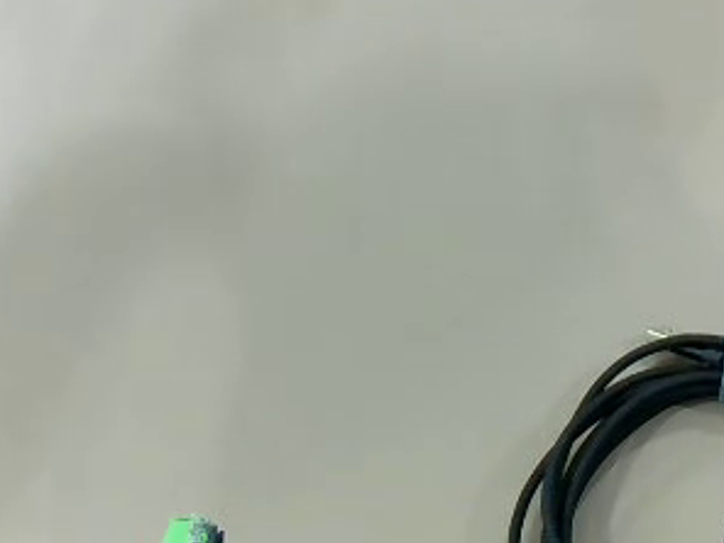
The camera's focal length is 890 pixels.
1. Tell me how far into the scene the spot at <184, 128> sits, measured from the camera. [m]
~0.456 metres
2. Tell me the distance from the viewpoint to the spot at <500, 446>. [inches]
~12.8 inches
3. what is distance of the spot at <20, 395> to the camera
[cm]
~40.6 centimetres
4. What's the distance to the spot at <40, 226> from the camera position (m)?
~0.455 metres
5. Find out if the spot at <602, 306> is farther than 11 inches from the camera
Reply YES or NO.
YES
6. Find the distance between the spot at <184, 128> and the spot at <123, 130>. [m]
~0.040 metres
